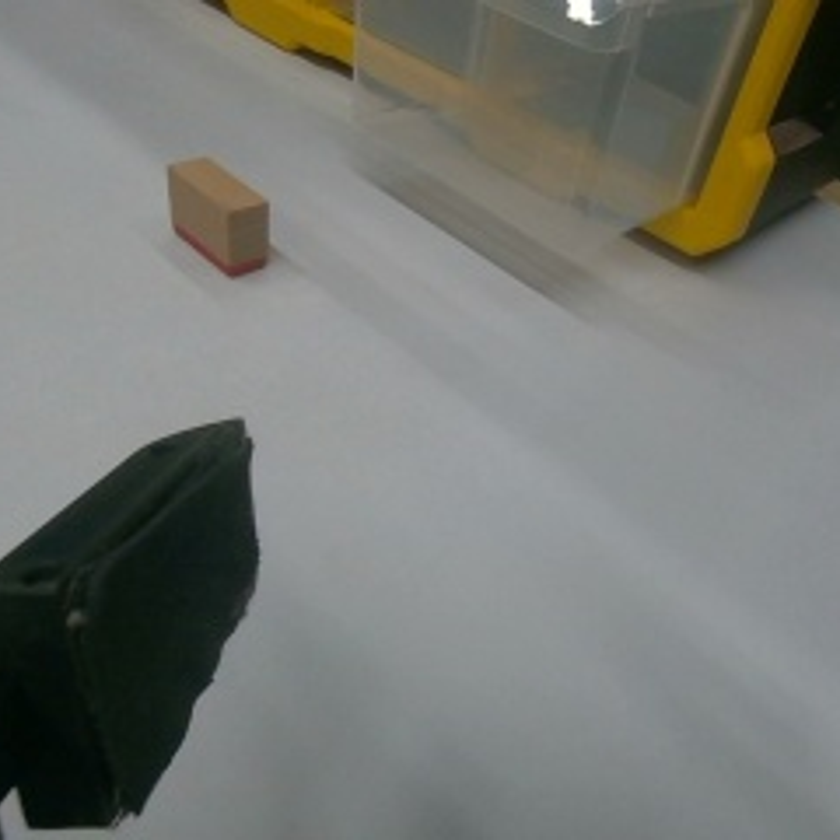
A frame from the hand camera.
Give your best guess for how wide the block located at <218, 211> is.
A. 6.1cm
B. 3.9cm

B.

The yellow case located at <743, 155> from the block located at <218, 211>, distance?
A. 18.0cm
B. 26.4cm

A.

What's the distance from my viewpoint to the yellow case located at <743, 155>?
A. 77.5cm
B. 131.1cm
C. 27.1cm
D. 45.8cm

C.

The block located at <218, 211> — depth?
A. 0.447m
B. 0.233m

B.

